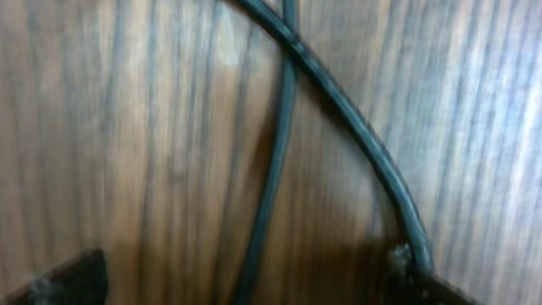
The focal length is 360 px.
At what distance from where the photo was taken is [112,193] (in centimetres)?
9.7

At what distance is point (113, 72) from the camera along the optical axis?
0.091 metres

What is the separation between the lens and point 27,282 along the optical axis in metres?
0.102

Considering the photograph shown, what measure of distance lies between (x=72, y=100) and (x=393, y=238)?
0.093m

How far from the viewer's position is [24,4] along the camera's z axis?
0.089m

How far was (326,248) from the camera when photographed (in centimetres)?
9.9

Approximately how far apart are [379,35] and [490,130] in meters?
0.037

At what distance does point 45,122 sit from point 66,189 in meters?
0.019

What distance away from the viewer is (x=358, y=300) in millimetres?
101

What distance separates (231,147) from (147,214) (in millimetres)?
30

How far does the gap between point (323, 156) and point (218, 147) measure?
1.08 inches

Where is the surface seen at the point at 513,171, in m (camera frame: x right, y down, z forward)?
(0.062, 0.005, 0.095)

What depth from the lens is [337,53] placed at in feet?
0.295

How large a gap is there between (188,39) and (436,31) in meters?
0.061

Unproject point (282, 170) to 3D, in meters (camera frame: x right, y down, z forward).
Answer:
(0.003, 0.005, 0.095)

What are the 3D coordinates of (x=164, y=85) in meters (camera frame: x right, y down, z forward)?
(-0.028, -0.017, 0.092)

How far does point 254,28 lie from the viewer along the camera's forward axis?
0.089 meters

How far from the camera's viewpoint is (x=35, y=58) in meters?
0.091
